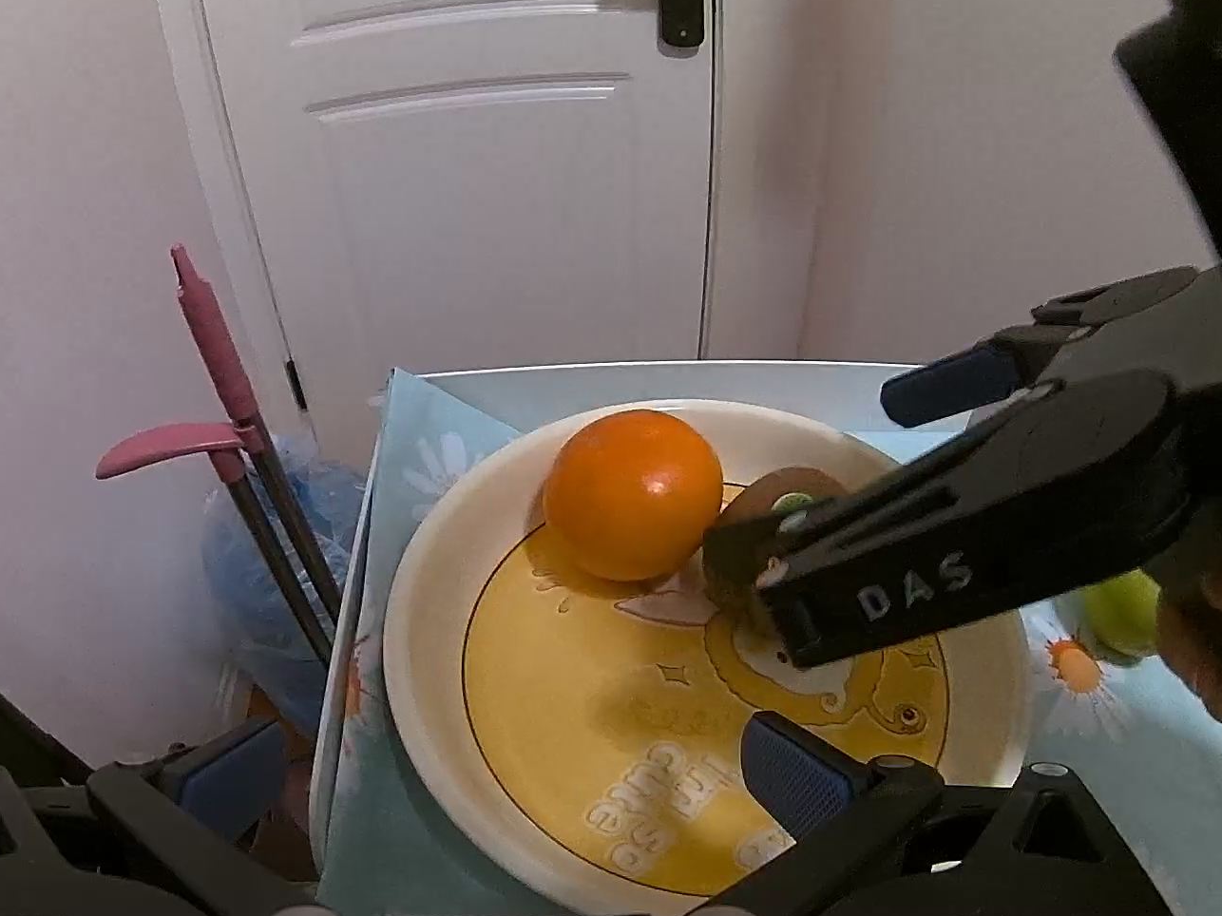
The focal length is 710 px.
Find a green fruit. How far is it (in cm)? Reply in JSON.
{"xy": [1121, 607], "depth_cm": 19.3}
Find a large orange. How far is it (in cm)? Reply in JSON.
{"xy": [636, 487], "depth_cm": 21.4}
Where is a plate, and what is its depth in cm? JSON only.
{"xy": [572, 715], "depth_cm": 21.3}
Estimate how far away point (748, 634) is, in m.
0.228
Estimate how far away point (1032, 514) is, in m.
0.088
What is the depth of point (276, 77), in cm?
85.7
